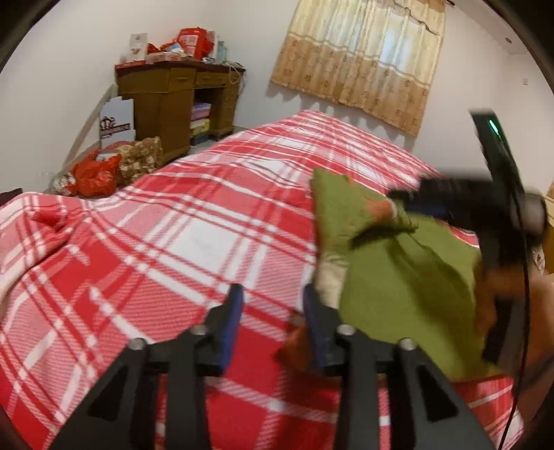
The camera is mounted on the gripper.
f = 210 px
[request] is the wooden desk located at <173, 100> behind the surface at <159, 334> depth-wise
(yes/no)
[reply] yes
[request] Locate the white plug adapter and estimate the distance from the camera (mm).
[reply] I don't see the white plug adapter anywhere in the frame.
